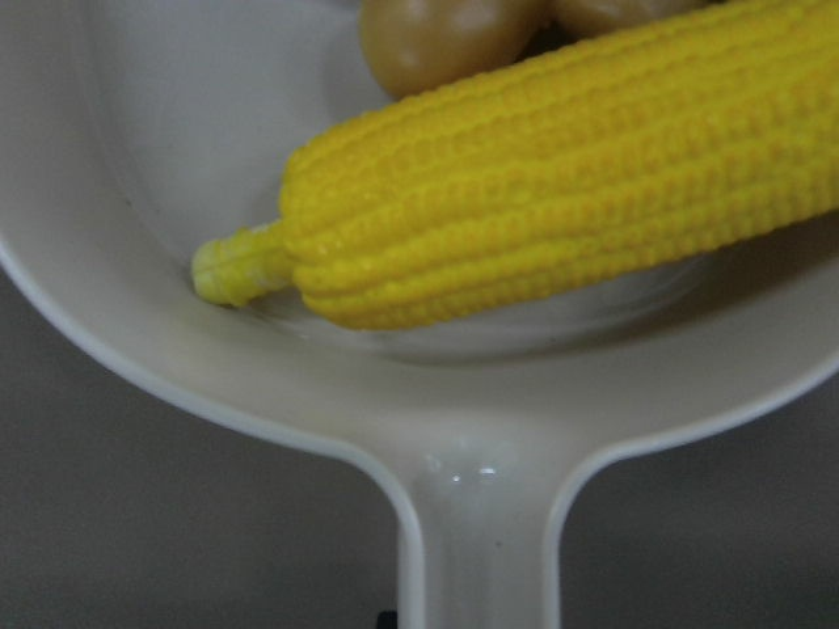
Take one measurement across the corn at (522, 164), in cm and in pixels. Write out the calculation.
Real span ≈ 5.4 cm
Edge pixels: (496, 71), (558, 292)
Span in pixels = √((558 - 496)² + (292 - 71)²) = 230 px
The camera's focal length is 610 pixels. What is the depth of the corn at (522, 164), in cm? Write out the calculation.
Depth = focal length · real span / span in pixels = 610 · 5.4 / 230 = 14.3 cm
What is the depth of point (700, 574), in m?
0.20
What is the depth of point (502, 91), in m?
0.14
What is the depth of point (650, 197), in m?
0.13
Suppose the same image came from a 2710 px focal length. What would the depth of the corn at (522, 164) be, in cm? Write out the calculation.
Depth = focal length · real span / span in pixels = 2710 · 5.4 / 230 = 63.6 cm
